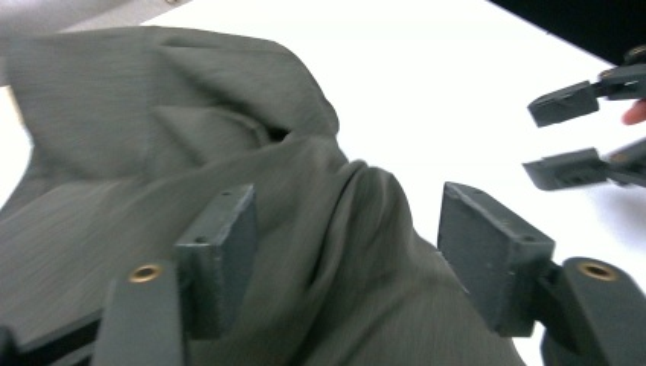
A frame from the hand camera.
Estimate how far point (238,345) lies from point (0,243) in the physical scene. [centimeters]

A string stretched from point (0,243) to point (238,345) would measure 20.1 cm.

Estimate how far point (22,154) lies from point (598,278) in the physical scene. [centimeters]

A string stretched from point (598,278) to point (22,154) would measure 39.5 cm.

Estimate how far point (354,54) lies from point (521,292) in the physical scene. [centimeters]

A string stretched from point (521,292) to point (354,54) would measure 33.6 cm.

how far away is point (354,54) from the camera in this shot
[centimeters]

The distance between the lens and point (354,54) is 36.3 cm.

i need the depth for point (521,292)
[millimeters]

The distance from the camera to point (521,292) is 71 mm.

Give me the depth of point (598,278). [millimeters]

Point (598,278) has a depth from the camera of 61 mm.

